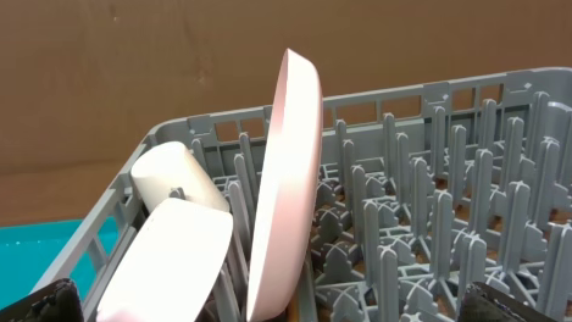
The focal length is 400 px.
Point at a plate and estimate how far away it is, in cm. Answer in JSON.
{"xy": [292, 157], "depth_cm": 20.1}
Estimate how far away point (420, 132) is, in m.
0.47
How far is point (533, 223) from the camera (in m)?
0.36
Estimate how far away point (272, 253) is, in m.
0.20
